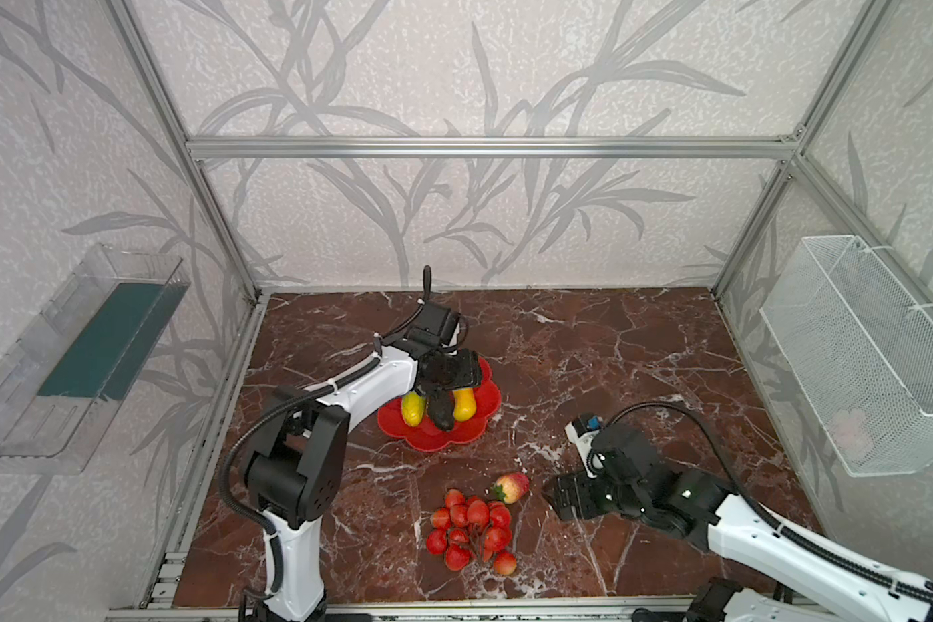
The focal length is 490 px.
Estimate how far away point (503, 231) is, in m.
1.151
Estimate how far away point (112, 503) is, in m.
0.802
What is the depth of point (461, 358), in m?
0.882
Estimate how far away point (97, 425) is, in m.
0.619
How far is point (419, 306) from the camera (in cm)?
79.2
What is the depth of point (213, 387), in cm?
110.3
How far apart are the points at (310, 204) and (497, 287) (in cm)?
49.1
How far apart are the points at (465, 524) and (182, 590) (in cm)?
47.3
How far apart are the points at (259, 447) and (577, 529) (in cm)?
58.5
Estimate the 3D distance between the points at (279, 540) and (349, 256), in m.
0.774
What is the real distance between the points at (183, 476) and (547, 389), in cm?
75.8
